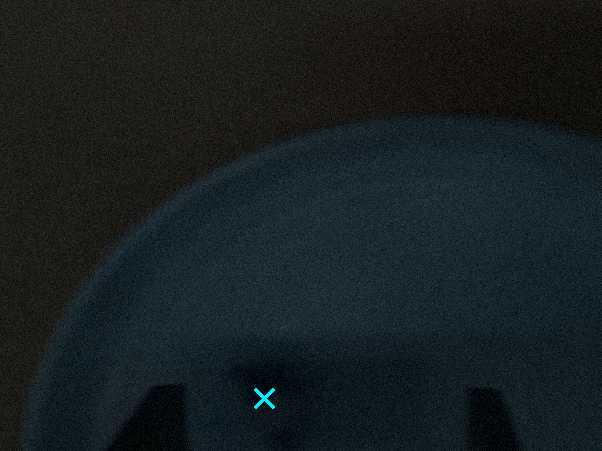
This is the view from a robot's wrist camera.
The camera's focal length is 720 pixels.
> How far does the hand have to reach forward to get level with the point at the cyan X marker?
1.3 cm.
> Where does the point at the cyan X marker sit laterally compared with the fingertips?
1.6 cm left.
